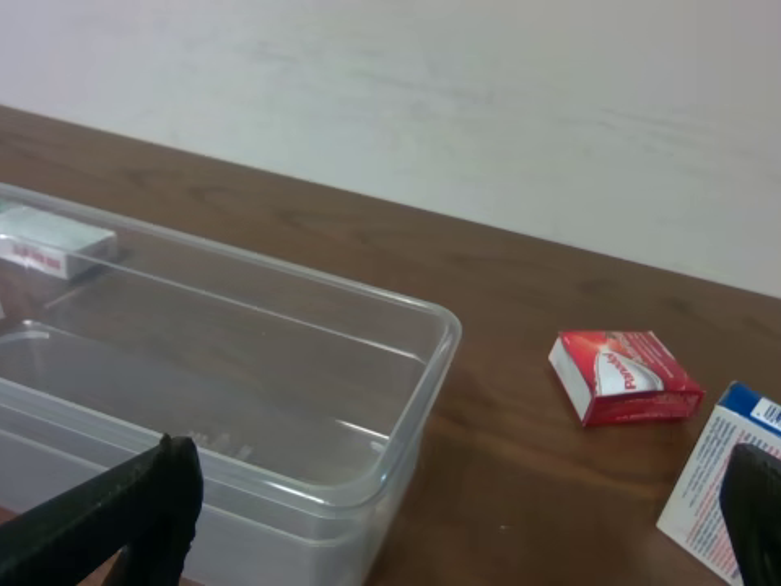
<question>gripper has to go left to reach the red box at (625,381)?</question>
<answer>No.</answer>
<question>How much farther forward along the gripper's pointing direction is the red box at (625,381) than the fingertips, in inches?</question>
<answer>That'd be 8.8 inches.</answer>
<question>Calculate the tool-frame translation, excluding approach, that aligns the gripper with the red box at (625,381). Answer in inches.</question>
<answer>Move the gripper 4.2 inches right and 5.1 inches down.</answer>
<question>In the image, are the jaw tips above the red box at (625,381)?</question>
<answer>No.</answer>
